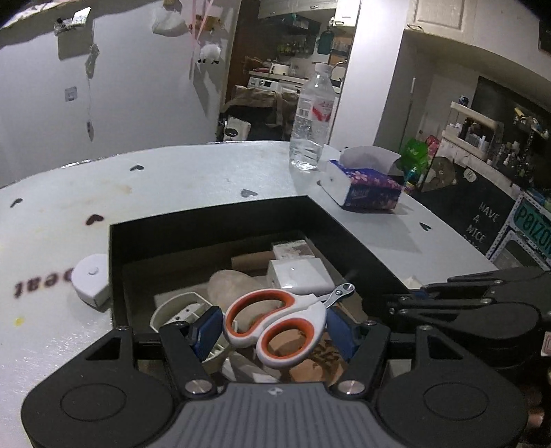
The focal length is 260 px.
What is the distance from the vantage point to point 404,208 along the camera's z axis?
46.9cm

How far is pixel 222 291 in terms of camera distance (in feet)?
0.643

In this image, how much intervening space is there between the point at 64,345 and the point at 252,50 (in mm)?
3486

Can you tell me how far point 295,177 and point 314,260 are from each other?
0.270 m

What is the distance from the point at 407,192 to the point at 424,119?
73.4cm

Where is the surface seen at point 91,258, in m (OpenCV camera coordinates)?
(-0.184, 0.029, 0.210)

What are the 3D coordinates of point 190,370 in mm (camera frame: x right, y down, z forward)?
(-25, 42, 64)

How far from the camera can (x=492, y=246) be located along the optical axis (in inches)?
40.69

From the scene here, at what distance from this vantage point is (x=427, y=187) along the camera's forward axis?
4.707 feet

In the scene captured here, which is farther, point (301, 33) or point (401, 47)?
point (301, 33)

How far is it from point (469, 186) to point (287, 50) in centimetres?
269.3

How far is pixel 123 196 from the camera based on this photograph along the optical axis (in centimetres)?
34.2

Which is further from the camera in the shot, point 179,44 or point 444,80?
point 444,80

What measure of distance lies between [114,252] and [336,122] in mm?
1981

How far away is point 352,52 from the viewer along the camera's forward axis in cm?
156.5

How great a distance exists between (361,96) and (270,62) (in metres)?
1.660

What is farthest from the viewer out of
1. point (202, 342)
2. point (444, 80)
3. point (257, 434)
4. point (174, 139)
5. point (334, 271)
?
point (444, 80)

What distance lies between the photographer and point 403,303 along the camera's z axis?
143 millimetres

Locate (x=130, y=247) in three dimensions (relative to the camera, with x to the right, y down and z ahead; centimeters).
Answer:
(-12.5, 1.7, 19.8)

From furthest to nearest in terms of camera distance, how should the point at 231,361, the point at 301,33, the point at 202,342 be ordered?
the point at 301,33 > the point at 231,361 > the point at 202,342

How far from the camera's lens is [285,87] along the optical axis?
7.621ft

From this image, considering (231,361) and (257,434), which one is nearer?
(257,434)

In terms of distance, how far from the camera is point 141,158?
1.512 ft
